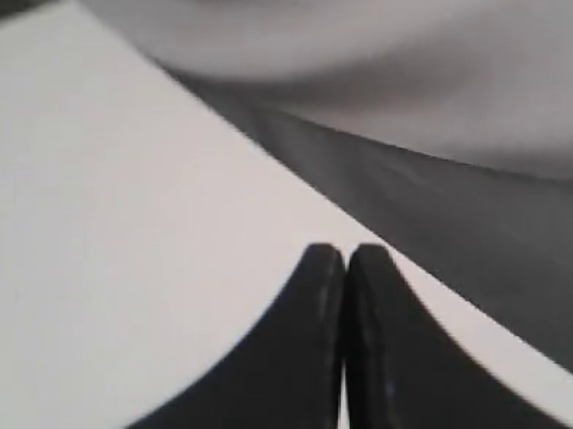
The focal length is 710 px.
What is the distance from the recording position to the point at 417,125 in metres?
0.797

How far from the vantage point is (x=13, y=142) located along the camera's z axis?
740mm

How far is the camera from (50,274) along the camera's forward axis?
24.61 inches

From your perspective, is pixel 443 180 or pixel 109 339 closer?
pixel 109 339

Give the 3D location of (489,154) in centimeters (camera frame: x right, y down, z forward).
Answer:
(22.1, -6.5, 76.5)

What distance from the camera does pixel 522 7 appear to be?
2.079 ft

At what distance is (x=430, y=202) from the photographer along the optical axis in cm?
86.8

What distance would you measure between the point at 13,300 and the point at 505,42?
1.610 feet

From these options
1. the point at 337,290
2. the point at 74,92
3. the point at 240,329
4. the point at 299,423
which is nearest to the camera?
the point at 299,423

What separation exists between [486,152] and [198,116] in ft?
1.033

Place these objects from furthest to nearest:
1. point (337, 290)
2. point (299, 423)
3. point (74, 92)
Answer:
point (74, 92) → point (337, 290) → point (299, 423)

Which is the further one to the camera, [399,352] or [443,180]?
[443,180]

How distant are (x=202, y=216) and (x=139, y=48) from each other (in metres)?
0.369

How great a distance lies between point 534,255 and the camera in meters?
0.809

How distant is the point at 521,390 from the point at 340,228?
0.200m

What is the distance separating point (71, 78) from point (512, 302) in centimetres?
57.8

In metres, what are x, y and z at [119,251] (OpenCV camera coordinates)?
(-0.143, 0.031, 0.638)

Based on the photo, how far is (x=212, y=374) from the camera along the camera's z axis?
3.02 inches

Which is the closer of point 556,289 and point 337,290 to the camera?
point 337,290

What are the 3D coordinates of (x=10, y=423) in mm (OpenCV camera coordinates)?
(-190, 143, 536)

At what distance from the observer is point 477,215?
32.67 inches

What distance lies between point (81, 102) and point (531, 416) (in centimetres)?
76.9

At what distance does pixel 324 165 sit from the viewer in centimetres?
96.0
